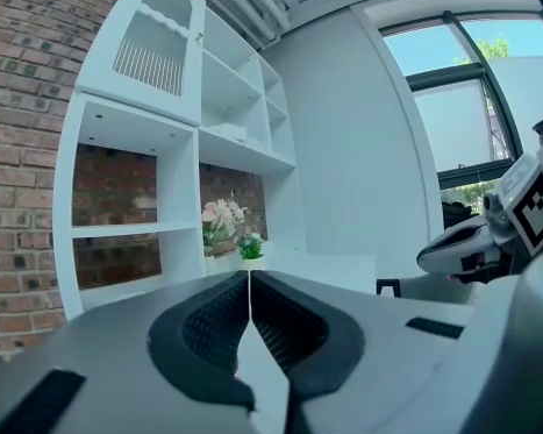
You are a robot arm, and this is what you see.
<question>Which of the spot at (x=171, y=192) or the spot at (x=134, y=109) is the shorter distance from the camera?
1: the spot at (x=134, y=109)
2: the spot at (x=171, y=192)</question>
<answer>1: the spot at (x=134, y=109)</answer>
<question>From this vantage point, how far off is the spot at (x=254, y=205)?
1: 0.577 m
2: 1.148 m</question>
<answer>2: 1.148 m</answer>
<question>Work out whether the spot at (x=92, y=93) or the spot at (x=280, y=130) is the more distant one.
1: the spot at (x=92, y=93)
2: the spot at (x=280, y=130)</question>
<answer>2: the spot at (x=280, y=130)</answer>
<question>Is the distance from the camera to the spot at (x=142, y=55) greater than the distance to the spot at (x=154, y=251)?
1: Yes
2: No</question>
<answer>2: No</answer>
